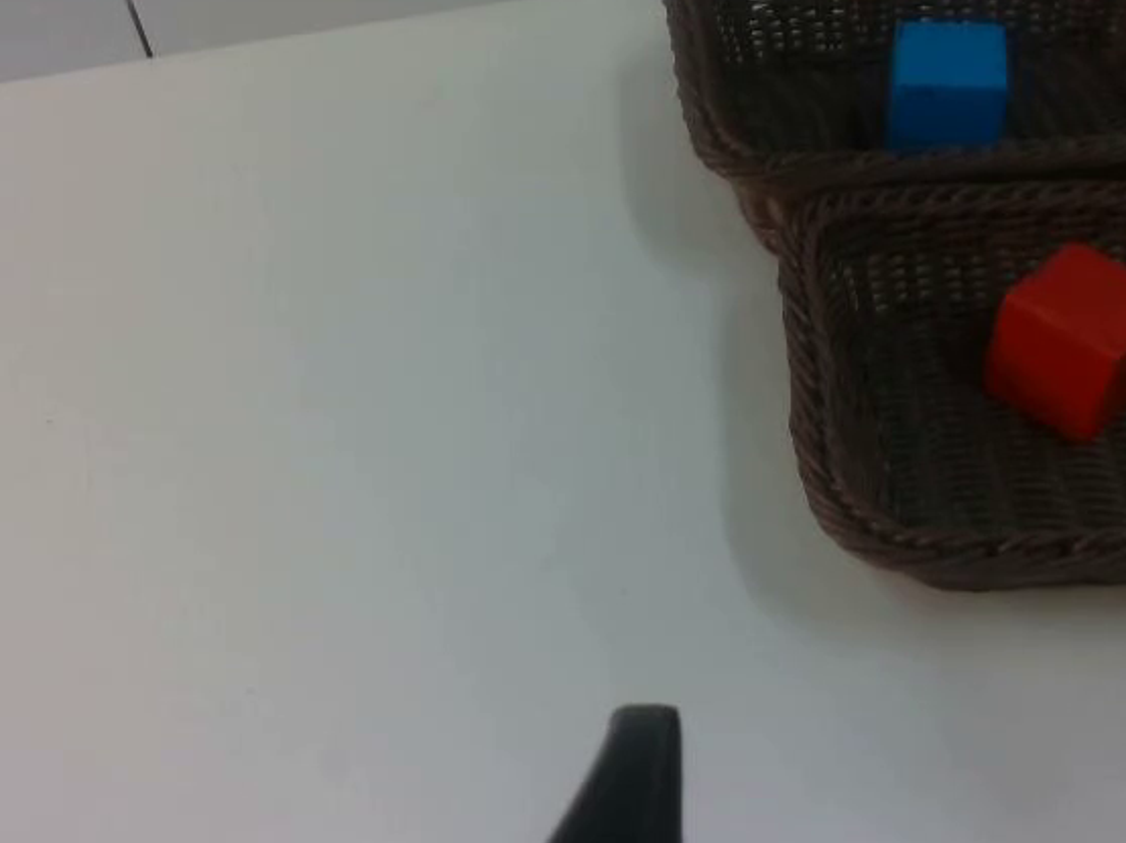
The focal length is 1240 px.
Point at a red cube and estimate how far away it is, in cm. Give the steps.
Position in the image: (1080, 338)
Edges: (1031, 415), (1121, 262)
Size in the image = sqrt((1121 - 1031)^2 + (415 - 262)^2) = 178 px
True size ≈ 6.7 cm
Distance from the camera = focal length * true size / size in the image = 1240 * 6.7 / 178 = 46.7 cm
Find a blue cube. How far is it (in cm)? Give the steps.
Position in the image: (946, 82)
Edges: (889, 86), (1007, 86)
Size in the image = 1007 - 889 = 118 px
True size ≈ 5.2 cm
Distance from the camera = focal length * true size / size in the image = 1240 * 5.2 / 118 = 54.6 cm
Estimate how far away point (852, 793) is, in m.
0.416
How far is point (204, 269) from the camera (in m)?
0.592
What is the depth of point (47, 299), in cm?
58.0
